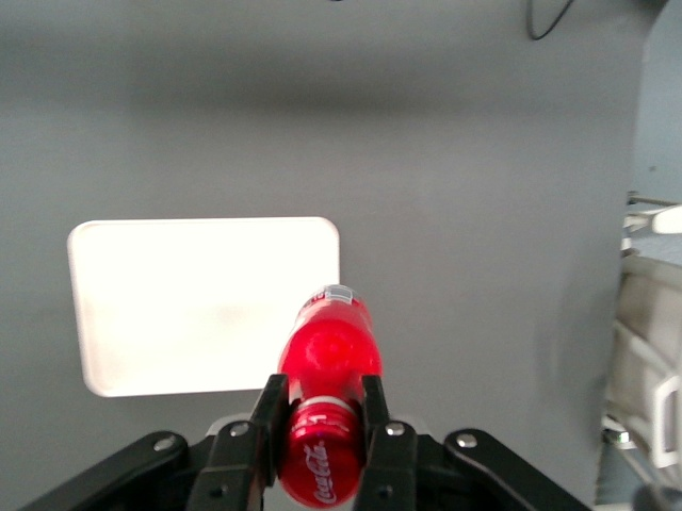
Question: Assess if the coke bottle near [325, 367] is at a larger distance from the camera than point [379, 439]. Reply YES or NO.
Answer: YES

Question: Point [500, 466] or point [599, 45]: which one is farther away from the camera?
Answer: point [599, 45]

Question: need distance the coke bottle near [325, 367] to the tray near [191, 305]
[cm] Digits only.
Answer: 50.8

Question: Need depth of point [656, 48] from the camera. [cm] Digits only.
Answer: 64.6

Question: What is the depth value of the tray near [191, 305] in cm? Digits only.
Answer: 61.6

